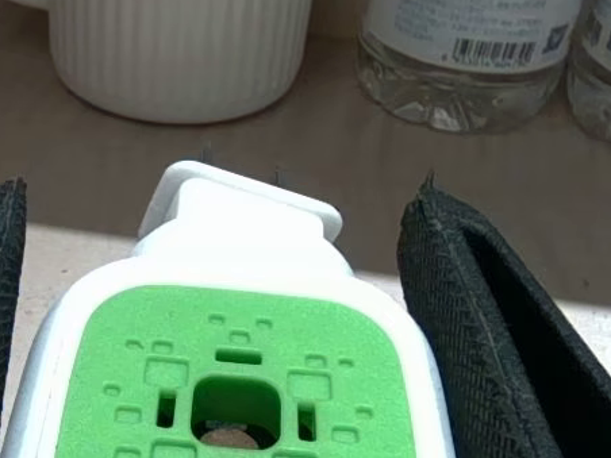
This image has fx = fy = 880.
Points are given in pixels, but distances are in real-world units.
Q1. Give me the direct distance from point x=585, y=234 to point x=314, y=129.
A1. The direct distance between point x=585, y=234 and point x=314, y=129 works out to 8.9 centimetres.

Q2. Tell me the distance from the camera to point x=607, y=241.
A2. In camera coordinates, point x=607, y=241 has a depth of 27.0 centimetres.

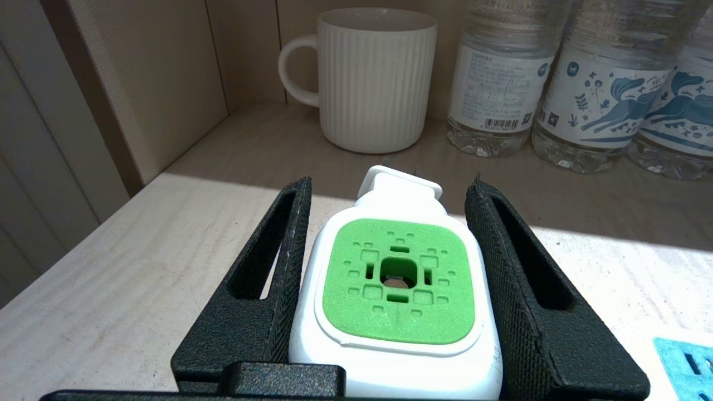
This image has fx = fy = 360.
Q3. Give me the direct distance from point x=142, y=182 to point x=166, y=71.
A3. The direct distance between point x=142, y=182 and point x=166, y=71 works out to 8.1 centimetres.

Q4. Tell me the distance from the camera to point x=233, y=91.
A4. In camera coordinates, point x=233, y=91 has a depth of 35.0 centimetres.

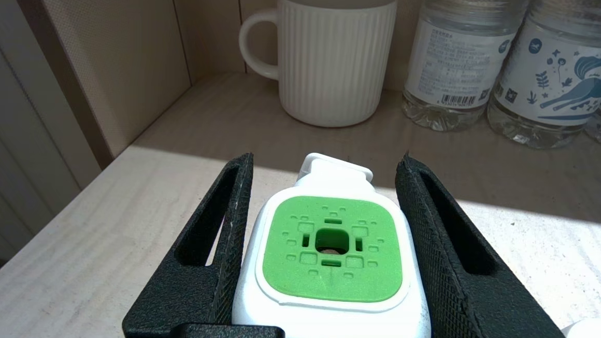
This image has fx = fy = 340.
Q5. Give me the direct distance from point x=123, y=265 to point x=275, y=19.
A5. The direct distance between point x=123, y=265 and point x=275, y=19 works out to 20.5 centimetres.

Q6. Tell me the distance from the camera to point x=449, y=93.
A6. In camera coordinates, point x=449, y=93 has a depth of 25.6 centimetres.

